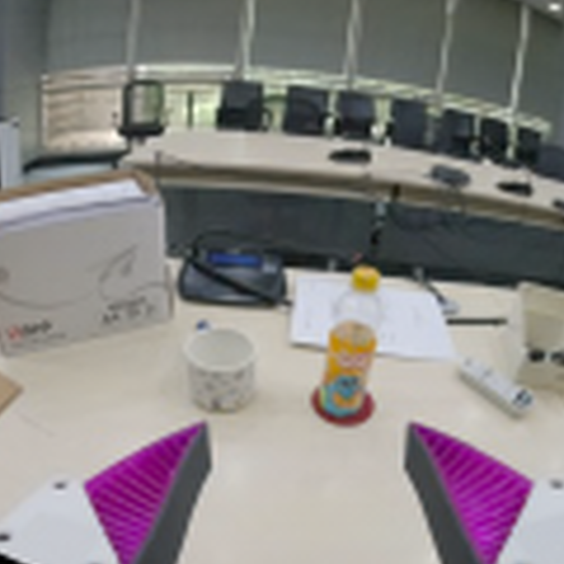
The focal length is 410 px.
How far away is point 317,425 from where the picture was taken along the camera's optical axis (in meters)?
0.529

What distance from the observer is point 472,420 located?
54.0cm

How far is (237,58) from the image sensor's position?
4.569 metres

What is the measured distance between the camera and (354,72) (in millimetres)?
4871

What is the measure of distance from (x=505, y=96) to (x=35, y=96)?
21.909 feet

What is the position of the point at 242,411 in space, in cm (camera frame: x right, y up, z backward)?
(-5.6, -17.7, -54.4)

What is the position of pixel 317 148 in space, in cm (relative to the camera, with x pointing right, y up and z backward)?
(19.3, 76.2, -224.7)

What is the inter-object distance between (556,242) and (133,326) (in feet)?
8.818

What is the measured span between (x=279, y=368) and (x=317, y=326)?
12.3cm

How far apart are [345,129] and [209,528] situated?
16.849 ft

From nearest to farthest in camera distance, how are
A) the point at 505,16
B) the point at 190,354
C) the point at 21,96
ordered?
the point at 190,354 → the point at 21,96 → the point at 505,16

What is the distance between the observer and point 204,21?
167.34 inches

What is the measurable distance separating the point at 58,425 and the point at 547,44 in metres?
7.458

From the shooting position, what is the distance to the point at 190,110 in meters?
4.502

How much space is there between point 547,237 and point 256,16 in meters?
4.192

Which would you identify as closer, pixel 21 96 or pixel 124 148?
pixel 21 96

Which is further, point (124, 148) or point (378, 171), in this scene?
point (124, 148)

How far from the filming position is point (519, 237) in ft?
7.761

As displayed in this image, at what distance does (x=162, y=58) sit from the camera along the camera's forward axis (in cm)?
440.6

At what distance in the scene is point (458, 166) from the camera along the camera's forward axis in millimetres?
2320

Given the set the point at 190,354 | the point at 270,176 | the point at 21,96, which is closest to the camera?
the point at 190,354

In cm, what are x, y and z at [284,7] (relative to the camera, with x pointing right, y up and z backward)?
(-3.1, 343.3, -430.8)

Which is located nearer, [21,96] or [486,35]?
[21,96]
